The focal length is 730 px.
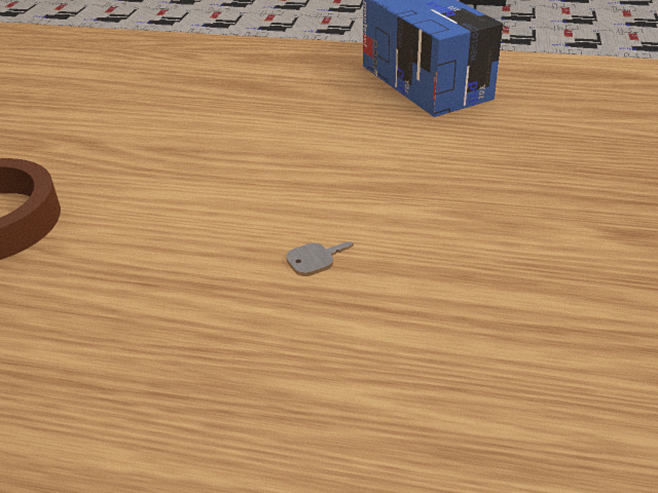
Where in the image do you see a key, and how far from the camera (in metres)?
(314, 258), 0.484 metres

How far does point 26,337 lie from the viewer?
0.44 metres

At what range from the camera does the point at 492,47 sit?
2.056 ft

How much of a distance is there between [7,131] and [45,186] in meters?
0.15

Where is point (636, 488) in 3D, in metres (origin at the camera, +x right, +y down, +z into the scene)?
(0.146, 0.115, 0.346)

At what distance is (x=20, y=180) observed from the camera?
0.55m

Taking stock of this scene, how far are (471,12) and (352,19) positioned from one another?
2.05 metres

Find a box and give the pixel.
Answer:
[433,51]

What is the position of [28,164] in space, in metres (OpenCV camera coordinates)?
(-0.226, -0.061, 0.549)

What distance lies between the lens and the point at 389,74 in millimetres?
683

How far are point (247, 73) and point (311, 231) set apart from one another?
272 mm

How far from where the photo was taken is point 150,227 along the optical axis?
52.2 centimetres

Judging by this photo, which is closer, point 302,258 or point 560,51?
point 302,258

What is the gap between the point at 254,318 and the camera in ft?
1.46

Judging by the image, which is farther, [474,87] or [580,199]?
[474,87]

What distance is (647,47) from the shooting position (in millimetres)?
2331

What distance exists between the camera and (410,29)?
627 millimetres

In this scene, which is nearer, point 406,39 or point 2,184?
point 2,184

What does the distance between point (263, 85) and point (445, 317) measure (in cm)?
35.1
